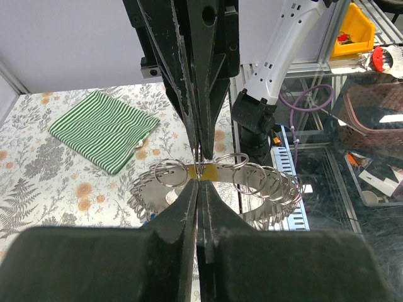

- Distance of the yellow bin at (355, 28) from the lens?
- 0.799 meters
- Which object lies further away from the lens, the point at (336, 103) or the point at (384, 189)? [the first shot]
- The point at (336, 103)
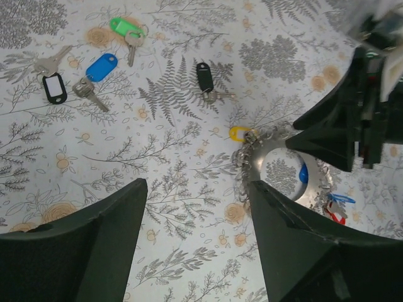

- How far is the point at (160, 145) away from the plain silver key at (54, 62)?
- 0.171 meters
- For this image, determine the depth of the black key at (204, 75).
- 0.366 meters
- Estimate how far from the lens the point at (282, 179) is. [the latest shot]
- 0.386 meters
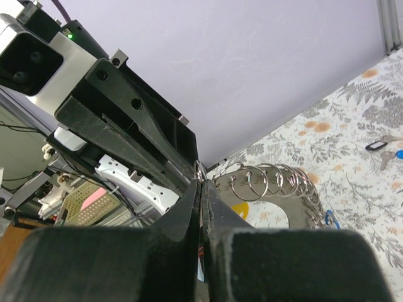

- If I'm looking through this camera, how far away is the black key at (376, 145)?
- 0.541 meters
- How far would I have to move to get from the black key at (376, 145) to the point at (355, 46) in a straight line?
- 0.408 meters
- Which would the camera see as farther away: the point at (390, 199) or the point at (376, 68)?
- The point at (376, 68)
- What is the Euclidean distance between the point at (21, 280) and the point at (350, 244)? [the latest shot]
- 0.043 meters
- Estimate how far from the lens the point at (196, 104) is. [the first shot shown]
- 0.145 meters
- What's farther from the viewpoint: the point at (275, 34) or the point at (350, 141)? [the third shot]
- The point at (275, 34)
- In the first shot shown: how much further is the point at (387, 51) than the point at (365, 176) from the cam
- 0.220 meters
